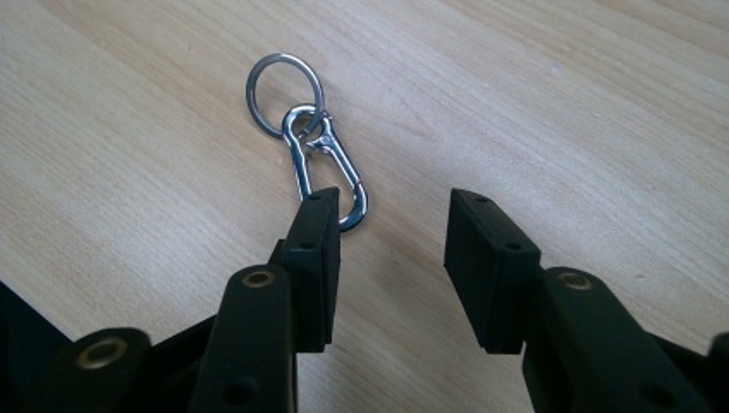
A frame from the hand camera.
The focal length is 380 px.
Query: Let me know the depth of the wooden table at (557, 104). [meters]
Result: 0.137
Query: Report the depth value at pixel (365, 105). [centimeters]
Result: 14.1
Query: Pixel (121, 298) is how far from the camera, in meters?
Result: 0.133
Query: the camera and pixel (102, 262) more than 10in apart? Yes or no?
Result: No
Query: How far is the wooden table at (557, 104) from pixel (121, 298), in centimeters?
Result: 17.3
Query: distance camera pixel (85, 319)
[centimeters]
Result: 13.2
